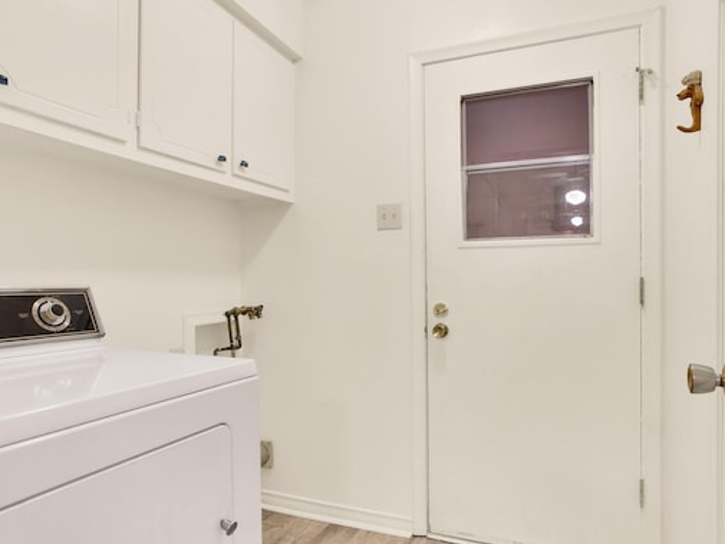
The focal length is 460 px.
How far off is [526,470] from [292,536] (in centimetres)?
106

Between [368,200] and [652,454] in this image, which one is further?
[368,200]

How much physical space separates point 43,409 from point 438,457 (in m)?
1.64

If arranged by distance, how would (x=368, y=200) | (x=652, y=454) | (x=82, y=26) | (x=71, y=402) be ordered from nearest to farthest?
(x=71, y=402)
(x=82, y=26)
(x=652, y=454)
(x=368, y=200)

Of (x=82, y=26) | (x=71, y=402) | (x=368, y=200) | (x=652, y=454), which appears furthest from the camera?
(x=368, y=200)

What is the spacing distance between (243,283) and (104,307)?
766 millimetres

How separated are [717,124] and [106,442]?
4.45 feet

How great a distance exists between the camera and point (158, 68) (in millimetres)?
1538

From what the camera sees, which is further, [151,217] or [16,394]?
[151,217]

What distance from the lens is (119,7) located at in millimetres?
1413

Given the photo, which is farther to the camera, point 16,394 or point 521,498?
point 521,498

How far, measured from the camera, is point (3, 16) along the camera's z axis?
3.66ft

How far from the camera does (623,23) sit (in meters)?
1.74

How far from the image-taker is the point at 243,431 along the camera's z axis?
105cm

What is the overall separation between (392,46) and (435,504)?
2040mm

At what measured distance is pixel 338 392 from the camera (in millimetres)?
2174

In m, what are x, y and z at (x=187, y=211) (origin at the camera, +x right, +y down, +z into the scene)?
(-0.76, -0.26, 2.04)

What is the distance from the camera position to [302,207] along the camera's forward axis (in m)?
2.26

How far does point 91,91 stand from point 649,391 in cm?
208

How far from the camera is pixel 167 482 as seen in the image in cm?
86

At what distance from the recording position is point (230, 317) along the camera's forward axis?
2186 mm

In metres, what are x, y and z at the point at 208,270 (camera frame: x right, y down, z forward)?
(-0.71, 0.00, 2.16)

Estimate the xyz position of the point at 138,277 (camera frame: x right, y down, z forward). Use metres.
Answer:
(-0.86, 0.02, 1.81)
